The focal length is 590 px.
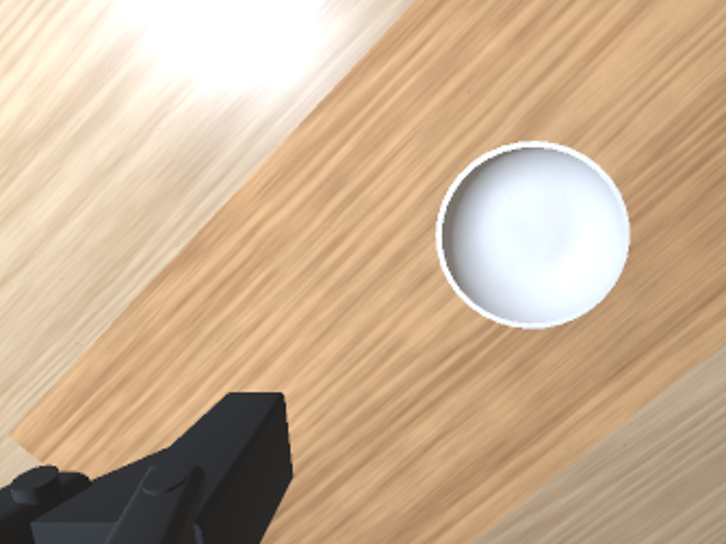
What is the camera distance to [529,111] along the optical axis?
0.307 metres

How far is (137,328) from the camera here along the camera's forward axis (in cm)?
40.7

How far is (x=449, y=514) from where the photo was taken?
399 millimetres

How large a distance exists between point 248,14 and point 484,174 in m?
0.155

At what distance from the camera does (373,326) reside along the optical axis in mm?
369

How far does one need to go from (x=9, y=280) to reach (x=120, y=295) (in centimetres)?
6.8

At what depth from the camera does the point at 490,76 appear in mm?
307

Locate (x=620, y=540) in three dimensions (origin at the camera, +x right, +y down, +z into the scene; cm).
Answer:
(17.3, 18.1, 37.8)

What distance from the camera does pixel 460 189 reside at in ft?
1.017

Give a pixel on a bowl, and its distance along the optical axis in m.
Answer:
(532, 235), 0.324 m

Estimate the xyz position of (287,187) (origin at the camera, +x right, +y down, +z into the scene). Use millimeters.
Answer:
(-41, -49, 355)

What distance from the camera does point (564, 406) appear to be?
356 millimetres

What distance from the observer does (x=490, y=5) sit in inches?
11.65
